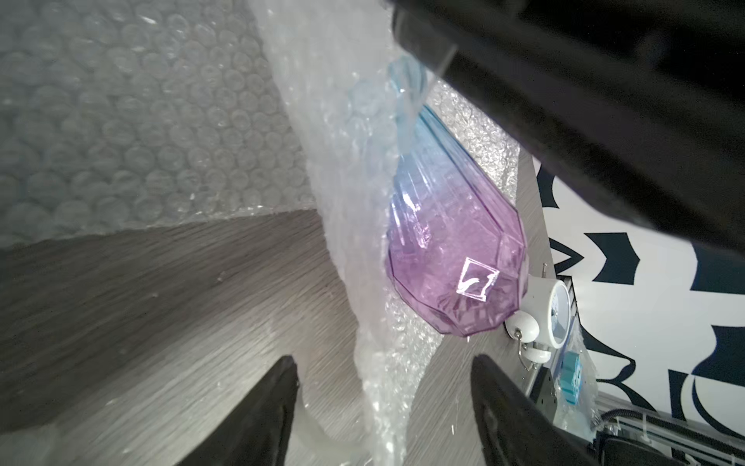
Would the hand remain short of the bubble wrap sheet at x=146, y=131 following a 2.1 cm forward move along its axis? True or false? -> True.
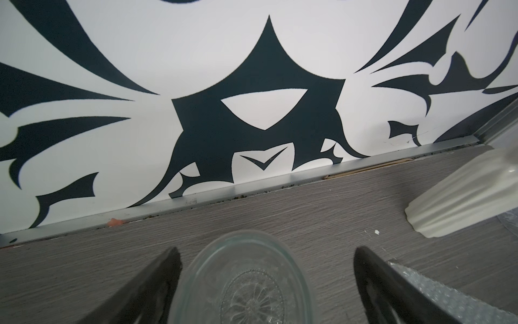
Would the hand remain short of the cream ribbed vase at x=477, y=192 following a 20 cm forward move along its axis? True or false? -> False.
